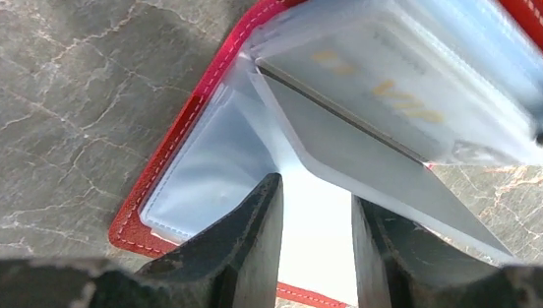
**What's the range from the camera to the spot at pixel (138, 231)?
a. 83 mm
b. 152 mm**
b

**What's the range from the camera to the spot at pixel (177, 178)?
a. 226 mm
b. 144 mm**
b

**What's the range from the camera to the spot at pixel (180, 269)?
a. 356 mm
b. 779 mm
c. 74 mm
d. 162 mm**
c

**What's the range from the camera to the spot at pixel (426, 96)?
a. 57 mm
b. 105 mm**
b

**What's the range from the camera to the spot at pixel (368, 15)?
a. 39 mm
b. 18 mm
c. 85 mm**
c

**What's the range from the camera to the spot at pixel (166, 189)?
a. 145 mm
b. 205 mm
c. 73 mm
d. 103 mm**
a

